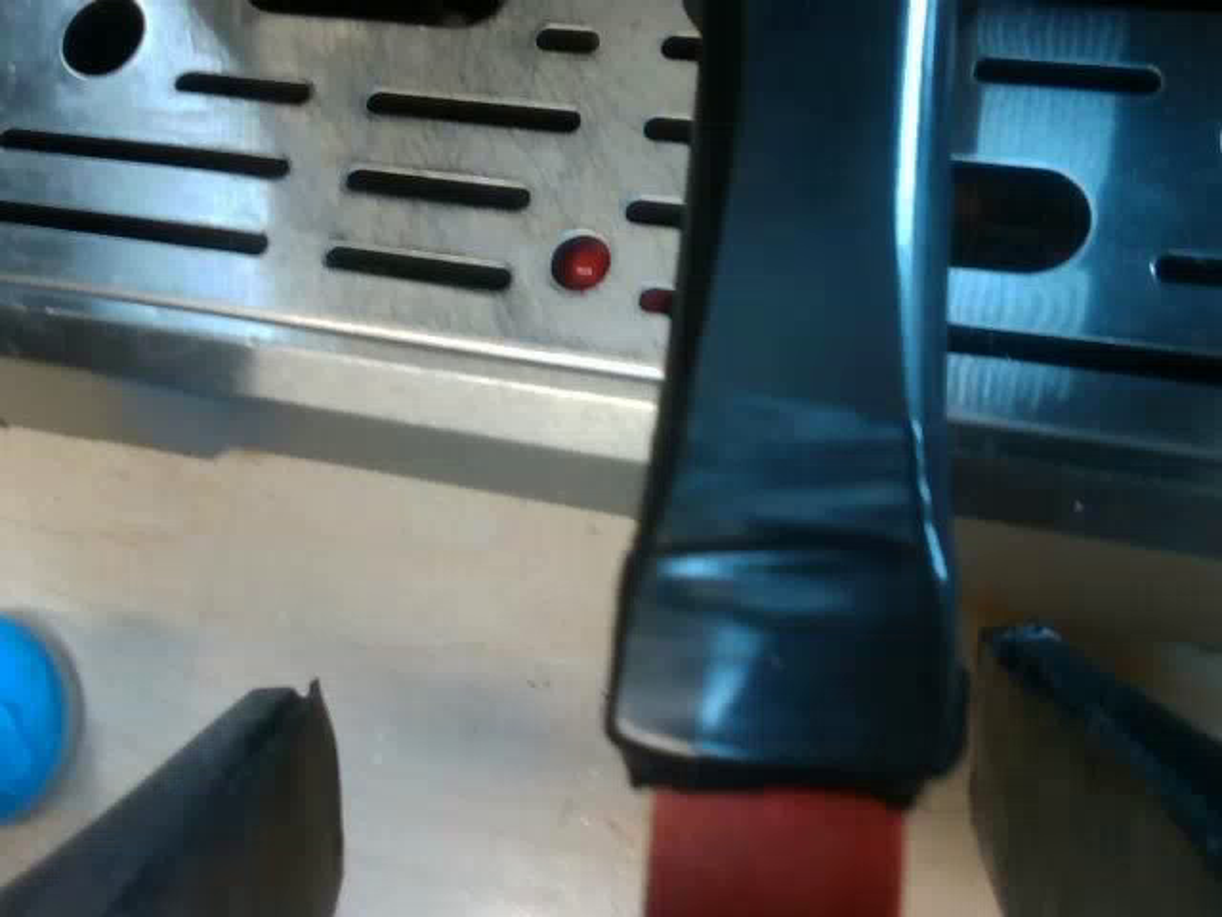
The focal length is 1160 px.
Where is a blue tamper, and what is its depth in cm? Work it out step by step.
Location: (23, 736)
Endpoints: (42, 631), (42, 803)
Span in pixels = 803 - 631 = 172 px
Physical span ≈ 3.9 cm
Depth = focal length · physical span / span in pixels = 1160 · 3.9 / 172 = 26.3 cm
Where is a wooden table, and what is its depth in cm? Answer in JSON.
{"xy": [382, 574], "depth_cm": 26.2}
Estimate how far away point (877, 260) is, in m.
0.090
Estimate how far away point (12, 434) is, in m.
0.290
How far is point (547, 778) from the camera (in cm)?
24.5
